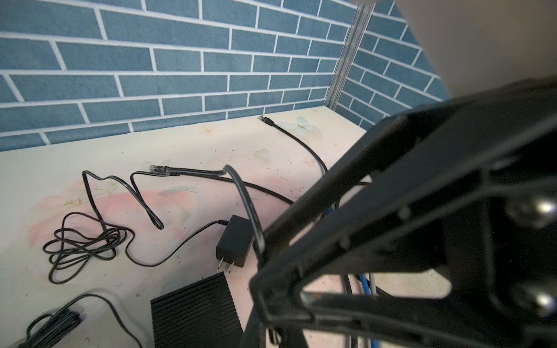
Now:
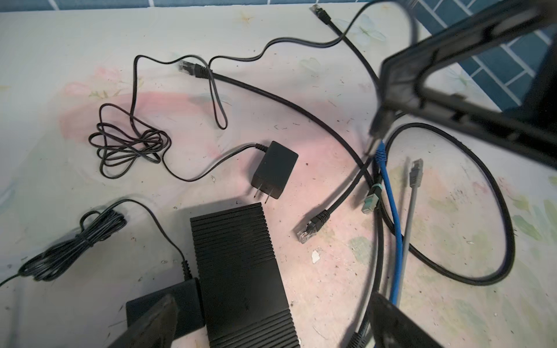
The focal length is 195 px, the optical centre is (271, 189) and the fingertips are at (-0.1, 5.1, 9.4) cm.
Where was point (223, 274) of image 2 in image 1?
out of view
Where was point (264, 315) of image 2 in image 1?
out of view
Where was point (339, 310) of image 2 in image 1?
out of view
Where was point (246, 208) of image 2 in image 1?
[208, 280]
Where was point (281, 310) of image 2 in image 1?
out of view
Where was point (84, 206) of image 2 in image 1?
[36, 312]
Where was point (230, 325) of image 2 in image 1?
out of view
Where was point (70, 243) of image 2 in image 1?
out of view
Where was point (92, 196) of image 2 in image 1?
[47, 300]
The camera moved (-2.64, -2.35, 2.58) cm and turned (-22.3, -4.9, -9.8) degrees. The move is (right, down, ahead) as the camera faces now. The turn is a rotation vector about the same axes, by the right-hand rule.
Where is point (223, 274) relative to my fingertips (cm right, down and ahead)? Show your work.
Same point in image 1: out of view, so can't triangulate
Estimated depth ≈ 16.1 cm
Right of the camera ≈ -3.9 cm
Down from the camera ≈ 6.5 cm
From the fingertips = (right, down, depth) - fingertips = (-3.9, 6.5, 16.1) - (-0.1, 5.1, 9.4) = (-3.8, 1.4, 6.7) cm
Between the fingers? no
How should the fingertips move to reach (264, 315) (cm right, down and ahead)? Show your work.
Same point in image 1: out of view, so can't triangulate
Estimated depth ≈ 15.7 cm
Right of the camera ≈ -0.5 cm
Down from the camera ≈ 9.4 cm
From the fingertips = (right, down, depth) - fingertips = (-0.5, 9.4, 15.7) - (-0.1, 5.1, 9.4) = (-0.4, 4.3, 6.3) cm
Between the fingers? no
